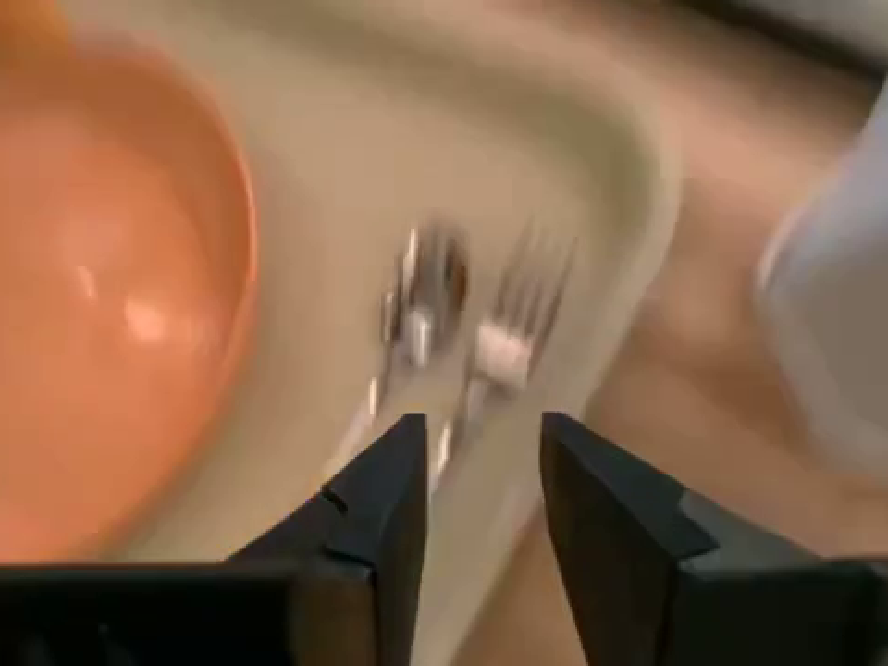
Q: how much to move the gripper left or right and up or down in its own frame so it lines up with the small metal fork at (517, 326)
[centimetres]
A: 2.5 centimetres right and 3.2 centimetres down
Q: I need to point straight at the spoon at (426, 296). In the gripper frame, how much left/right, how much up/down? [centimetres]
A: 1.4 centimetres left and 2.4 centimetres down
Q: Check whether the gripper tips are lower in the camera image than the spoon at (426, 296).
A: yes
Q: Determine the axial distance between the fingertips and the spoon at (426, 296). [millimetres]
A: approx. 167 millimetres
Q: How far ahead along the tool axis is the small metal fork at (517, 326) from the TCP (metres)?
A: approx. 0.151 metres
